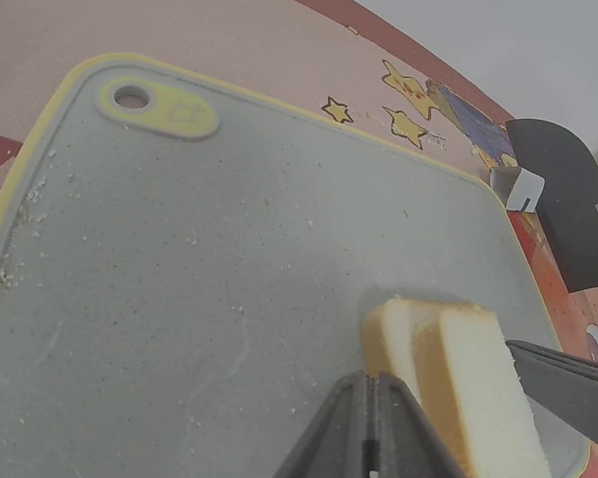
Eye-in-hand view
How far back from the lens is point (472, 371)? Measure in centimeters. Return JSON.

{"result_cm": 7.4}

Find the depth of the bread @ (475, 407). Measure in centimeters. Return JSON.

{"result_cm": 6.8}

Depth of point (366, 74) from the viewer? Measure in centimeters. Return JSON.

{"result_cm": 21.5}

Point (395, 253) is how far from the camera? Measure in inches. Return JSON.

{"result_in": 5.1}

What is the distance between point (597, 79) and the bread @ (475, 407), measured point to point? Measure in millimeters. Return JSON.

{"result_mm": 566}

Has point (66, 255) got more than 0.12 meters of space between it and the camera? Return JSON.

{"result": false}

